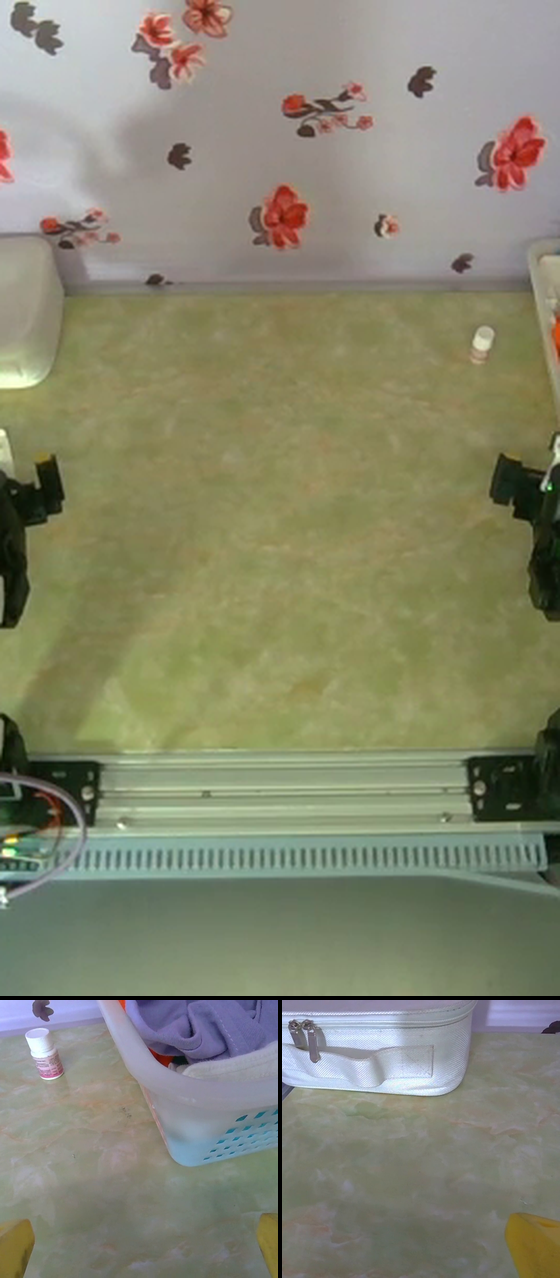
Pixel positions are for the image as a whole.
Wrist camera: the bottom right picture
the white zippered case @ (360, 1052) lateral side vs the fingertips = Left
end effector to the white zippered case @ (360, 1052) axial = 17.4 cm
Cam view up-or-down from the gripper axis for the white zippered case @ (360, 1052) = Up
